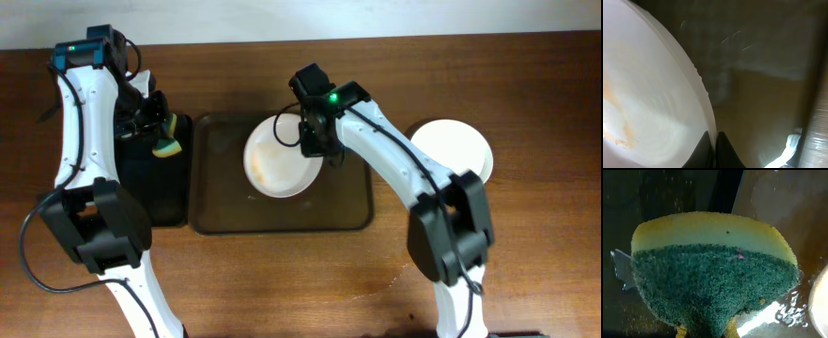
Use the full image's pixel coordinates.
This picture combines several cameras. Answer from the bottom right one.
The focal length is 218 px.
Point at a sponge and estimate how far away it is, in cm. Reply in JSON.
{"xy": [710, 272], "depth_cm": 7.4}
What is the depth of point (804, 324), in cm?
29.8
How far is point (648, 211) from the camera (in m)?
0.202
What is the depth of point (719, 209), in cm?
21.0
